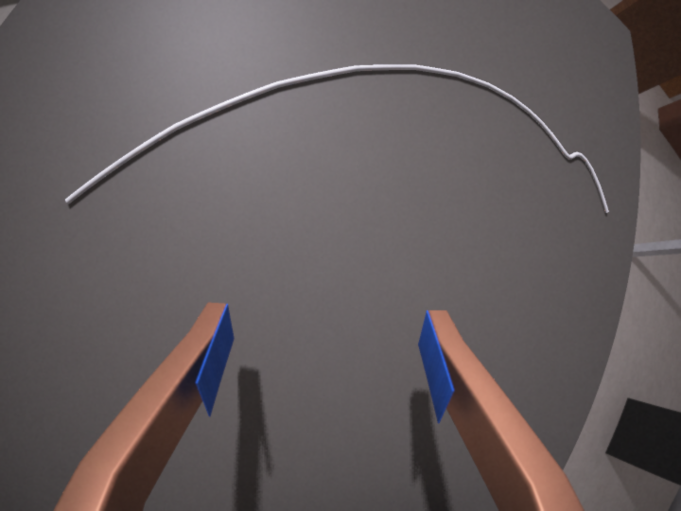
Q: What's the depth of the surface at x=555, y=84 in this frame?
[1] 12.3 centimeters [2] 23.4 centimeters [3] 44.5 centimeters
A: 2
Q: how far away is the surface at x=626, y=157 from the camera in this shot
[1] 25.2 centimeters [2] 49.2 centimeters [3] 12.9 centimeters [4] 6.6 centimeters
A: 1
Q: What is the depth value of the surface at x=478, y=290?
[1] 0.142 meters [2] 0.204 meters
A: 2
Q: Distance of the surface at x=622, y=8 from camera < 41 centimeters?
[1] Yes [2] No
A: 2
